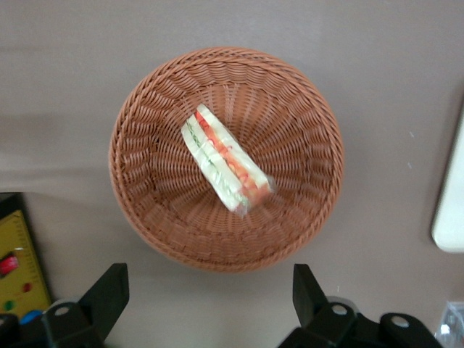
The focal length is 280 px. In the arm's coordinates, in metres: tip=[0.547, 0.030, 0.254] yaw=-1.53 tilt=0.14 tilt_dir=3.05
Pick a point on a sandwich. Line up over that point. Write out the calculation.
Sandwich: at (226, 161)
Spot straight below the gripper: (223, 191)
Gap right in the image ~ 0.003 m
Gap up in the image ~ 0.026 m
Image right, in the arm's axes = (cos(yaw), sin(yaw)) = (cos(-1.53), sin(-1.53)) = (0.041, -0.999)
Image up, in the arm's axes = (-sin(yaw), cos(yaw)) = (0.999, 0.041)
Move = gap right * image right + gap up * image up = 0.003 * (0.041, -0.999) + 0.026 * (0.999, 0.041) = (0.026, -0.002) m
New position = tip + move = (0.547, 0.030) + (0.026, -0.002) = (0.573, 0.028) m
Distance to move = sqrt(0.026**2 + (-0.002)**2) = 0.026 m
Lined up before moving (within 0.02 m)? 0.026 >= 0.02, so no
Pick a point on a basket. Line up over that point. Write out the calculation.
Basket: at (156, 238)
Spot straight below the gripper: (223, 191)
Gap right in the image ~ -0.098 m
Gap up in the image ~ -0.096 m
Image right, in the arm's axes = (cos(yaw), sin(yaw)) = (cos(-1.53), sin(-1.53)) = (0.041, -0.999)
Image up, in the arm's axes = (-sin(yaw), cos(yaw)) = (0.999, 0.041)
Move = gap right * image right + gap up * image up = -0.098 * (0.041, -0.999) + (-0.096) * (0.999, 0.041) = (-0.100, 0.094) m
New position = tip + move = (0.547, 0.030) + (-0.100, 0.094) = (0.447, 0.124) m
Distance to move = sqrt((-0.100)**2 + 0.094**2) = 0.137 m
Lined up before moving (within 0.02 m)? 0.137 >= 0.02, so no
